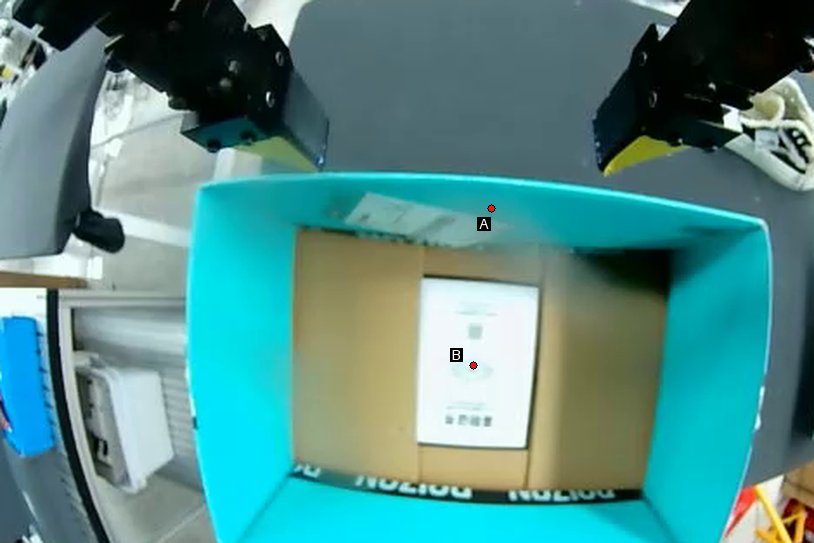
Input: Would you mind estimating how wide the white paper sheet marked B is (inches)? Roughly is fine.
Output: 4
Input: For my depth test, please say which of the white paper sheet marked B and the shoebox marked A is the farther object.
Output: white paper sheet
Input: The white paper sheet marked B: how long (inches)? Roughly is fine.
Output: 6
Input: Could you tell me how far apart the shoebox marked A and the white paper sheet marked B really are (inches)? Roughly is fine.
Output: 7
